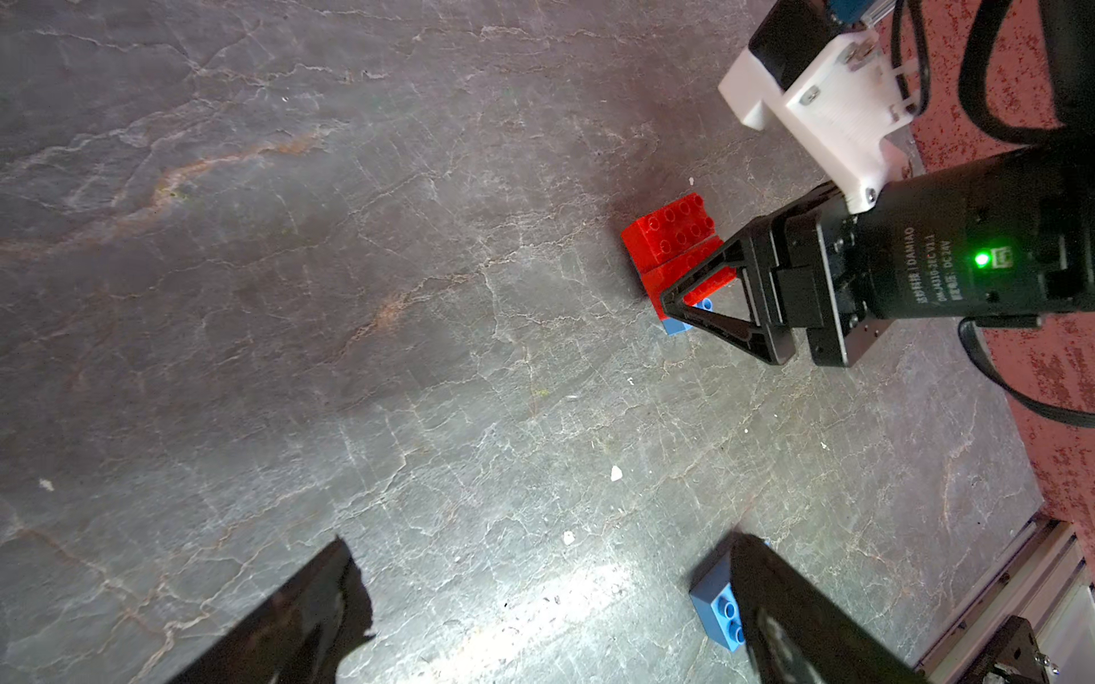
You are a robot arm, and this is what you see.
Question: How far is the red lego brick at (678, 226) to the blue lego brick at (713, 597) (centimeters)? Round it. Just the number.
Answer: 23

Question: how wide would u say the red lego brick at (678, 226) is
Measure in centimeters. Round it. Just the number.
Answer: 3

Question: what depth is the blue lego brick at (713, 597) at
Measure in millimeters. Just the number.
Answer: 245

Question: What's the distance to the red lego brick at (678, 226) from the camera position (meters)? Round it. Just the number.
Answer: 0.26

